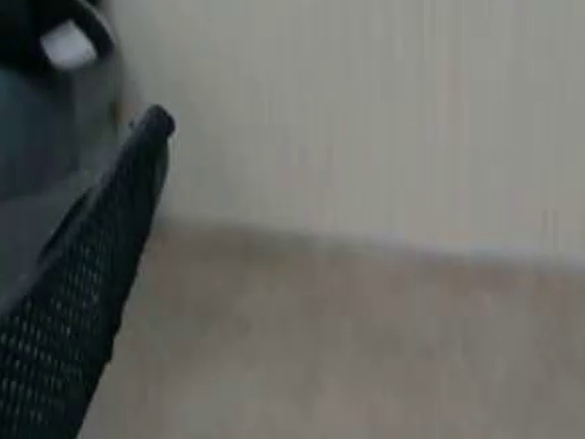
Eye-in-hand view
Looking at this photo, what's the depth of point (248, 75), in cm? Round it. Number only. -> 106
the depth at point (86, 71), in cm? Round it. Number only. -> 100
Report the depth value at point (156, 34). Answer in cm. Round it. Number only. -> 109
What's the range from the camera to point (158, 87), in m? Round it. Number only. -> 1.12
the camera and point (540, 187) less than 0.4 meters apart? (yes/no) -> No
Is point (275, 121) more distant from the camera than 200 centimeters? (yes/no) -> No
